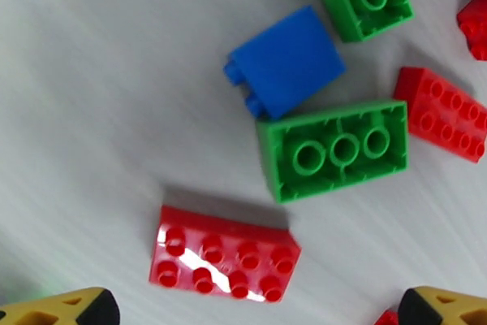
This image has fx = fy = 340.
(1) width check, the eight-stud red brick vs 2 cm: is it wider
Reply YES or NO.
Solution: YES
(2) Could you estimate how far the eight-stud red brick is from the camera? No need to be exact.
Solution: 14 cm
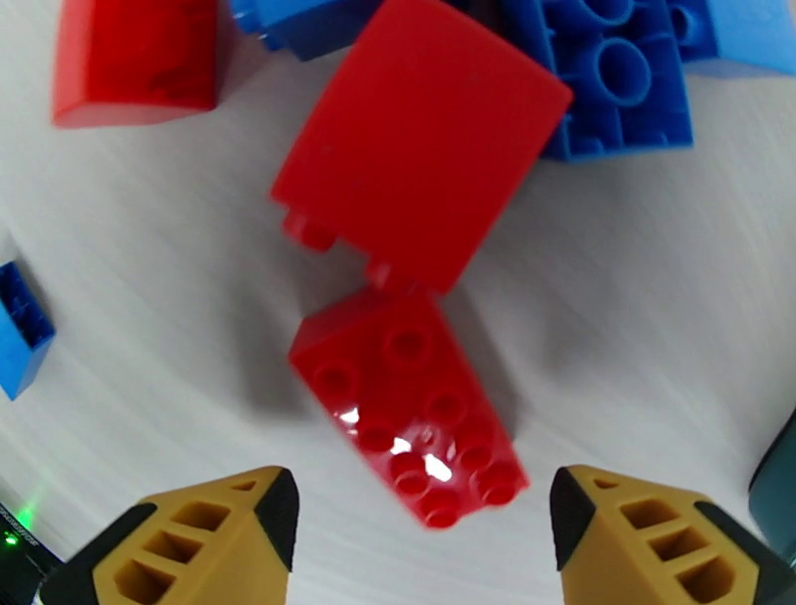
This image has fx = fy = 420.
(3) width check, the studded red brick located at (408, 418) vs 1.4 cm: is it wider
Reply YES or NO.
Solution: YES
(4) Could you estimate how far the studded red brick located at (408, 418) is from the camera? No need to be exact.
Solution: 8 cm
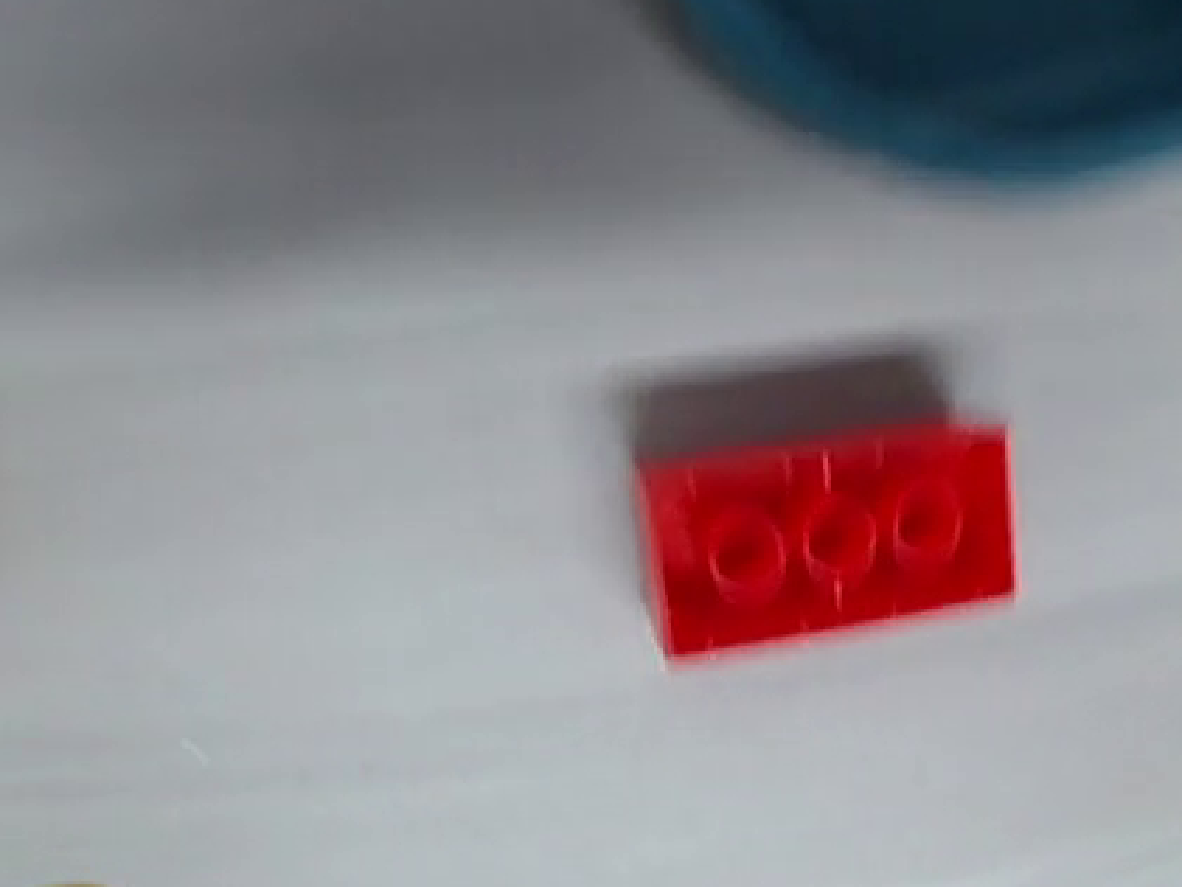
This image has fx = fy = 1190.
(5) width check, the red lego vs 1 cm: is it wider
Reply YES or NO.
Solution: YES
(6) Could you estimate how far the red lego is from the camera? No need to be exact.
Solution: 19 cm
